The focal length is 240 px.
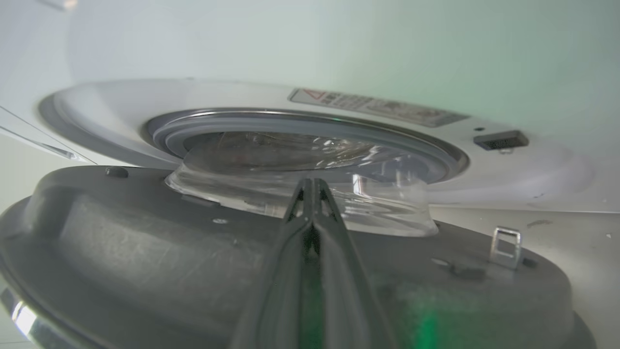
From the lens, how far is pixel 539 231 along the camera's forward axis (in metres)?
0.464

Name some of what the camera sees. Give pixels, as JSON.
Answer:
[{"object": "grey gasket", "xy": [310, 121]}]

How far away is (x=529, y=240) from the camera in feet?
1.556
